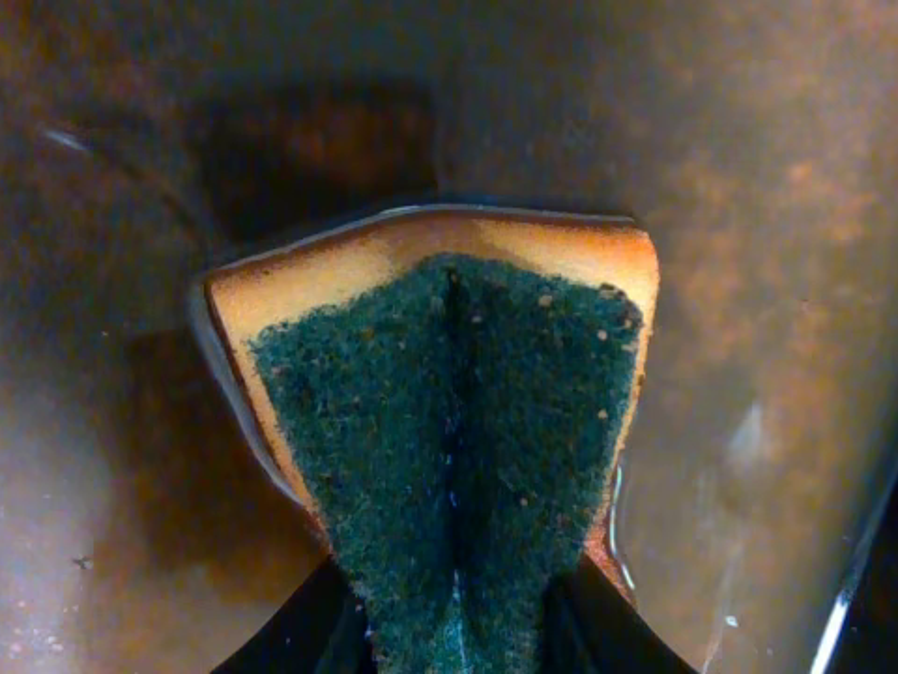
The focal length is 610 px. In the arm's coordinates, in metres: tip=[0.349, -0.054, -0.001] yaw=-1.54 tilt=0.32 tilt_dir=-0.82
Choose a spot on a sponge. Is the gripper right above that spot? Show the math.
Sponge: pixel (453, 405)
Going straight down, the gripper lands at: (452, 553)
Gap right in the image ≈ -0.003 m
Gap up in the image ≈ 0.029 m
Image right, in the arm's axes = (cos(yaw), sin(yaw)) = (cos(-1.54), sin(-1.54)) = (0.031, -1.000)
Image up, in the arm's axes = (-sin(yaw), cos(yaw)) = (1.000, 0.031)
Move = gap right * image right + gap up * image up = -0.003 * (0.031, -1.000) + 0.029 * (1.000, 0.031) = (0.029, 0.004) m
Goal = tip + move = (0.349, -0.054) + (0.029, 0.004) = (0.378, -0.050) m
Length of the move = sqrt(0.029^2 + 0.004^2) = 0.029 m
Lined up (within 0.02 m)? 0.029 >= 0.02, so no
